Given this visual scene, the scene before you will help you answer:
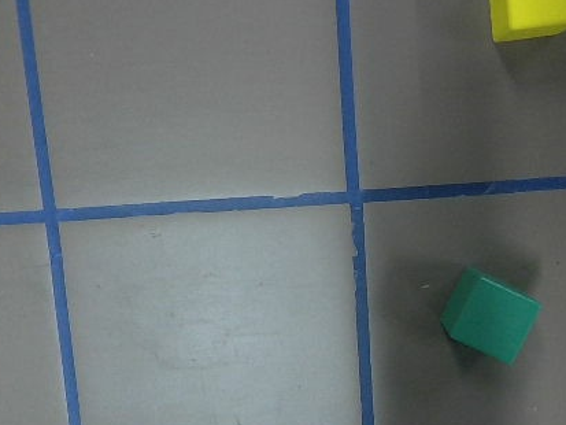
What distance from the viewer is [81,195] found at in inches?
20.27

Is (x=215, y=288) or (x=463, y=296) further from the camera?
(x=215, y=288)

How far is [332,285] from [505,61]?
0.215 metres

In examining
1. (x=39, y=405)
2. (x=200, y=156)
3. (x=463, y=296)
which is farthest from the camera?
(x=39, y=405)

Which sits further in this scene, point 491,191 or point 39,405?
point 39,405

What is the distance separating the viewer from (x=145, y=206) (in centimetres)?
51.2

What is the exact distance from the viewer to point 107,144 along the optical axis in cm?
50.6

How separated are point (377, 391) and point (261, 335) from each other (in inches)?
4.24

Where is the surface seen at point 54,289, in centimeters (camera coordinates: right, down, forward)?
(-18.6, 6.3, 53.1)

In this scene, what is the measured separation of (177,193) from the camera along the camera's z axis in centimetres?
50.8

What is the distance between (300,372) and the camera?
0.525 metres

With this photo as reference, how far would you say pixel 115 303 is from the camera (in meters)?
0.528

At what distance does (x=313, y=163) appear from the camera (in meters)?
0.495

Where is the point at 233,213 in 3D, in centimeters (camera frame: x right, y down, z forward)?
(-3.8, 0.1, 50.7)

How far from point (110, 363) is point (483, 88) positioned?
371 millimetres

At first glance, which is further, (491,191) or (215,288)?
(215,288)

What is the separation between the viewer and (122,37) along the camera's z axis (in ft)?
1.614

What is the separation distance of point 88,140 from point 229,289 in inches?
6.27

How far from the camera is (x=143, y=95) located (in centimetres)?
49.8

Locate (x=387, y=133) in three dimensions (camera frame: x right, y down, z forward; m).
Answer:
(0.079, -0.060, 0.487)

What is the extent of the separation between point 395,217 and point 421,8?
155mm

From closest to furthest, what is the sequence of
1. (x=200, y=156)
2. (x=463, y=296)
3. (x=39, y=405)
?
(x=463, y=296)
(x=200, y=156)
(x=39, y=405)
